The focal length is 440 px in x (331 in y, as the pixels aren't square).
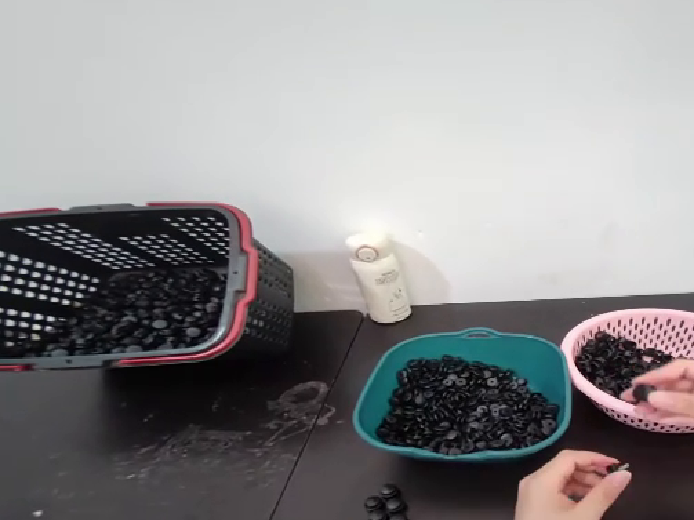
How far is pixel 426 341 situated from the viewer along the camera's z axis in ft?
1.734

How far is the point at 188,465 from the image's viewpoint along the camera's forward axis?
0.516 m

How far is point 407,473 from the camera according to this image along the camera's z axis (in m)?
0.417

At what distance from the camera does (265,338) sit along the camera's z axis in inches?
24.45

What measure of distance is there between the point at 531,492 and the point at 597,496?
5.3cm

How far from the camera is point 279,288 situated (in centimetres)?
70.6

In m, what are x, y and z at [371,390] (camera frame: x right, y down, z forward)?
(0.020, 0.182, 0.461)

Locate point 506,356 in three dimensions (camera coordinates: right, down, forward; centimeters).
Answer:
(19.0, 15.4, 50.4)

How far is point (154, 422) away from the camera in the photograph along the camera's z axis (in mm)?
610

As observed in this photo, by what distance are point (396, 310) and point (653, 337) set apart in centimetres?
39.2

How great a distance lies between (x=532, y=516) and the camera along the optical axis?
268 mm

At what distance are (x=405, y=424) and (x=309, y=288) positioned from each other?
407mm

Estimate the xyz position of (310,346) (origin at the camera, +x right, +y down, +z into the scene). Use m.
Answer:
(-0.056, 0.171, 0.693)

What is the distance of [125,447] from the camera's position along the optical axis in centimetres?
58.1

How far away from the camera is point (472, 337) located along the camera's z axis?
0.510m
